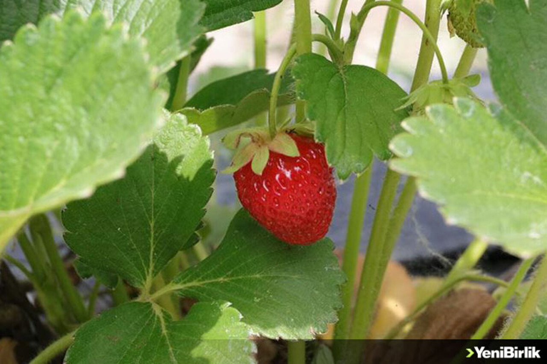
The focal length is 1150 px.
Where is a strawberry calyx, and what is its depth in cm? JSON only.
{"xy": [263, 145], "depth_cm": 32.9}
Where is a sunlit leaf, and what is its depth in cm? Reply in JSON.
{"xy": [146, 207], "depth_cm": 33.2}
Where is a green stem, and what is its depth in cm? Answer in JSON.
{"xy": [352, 250], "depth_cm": 41.0}
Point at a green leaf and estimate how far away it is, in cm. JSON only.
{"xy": [163, 336], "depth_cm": 32.4}
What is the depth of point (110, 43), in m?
0.252
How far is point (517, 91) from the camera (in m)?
0.294
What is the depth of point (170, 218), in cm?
33.4
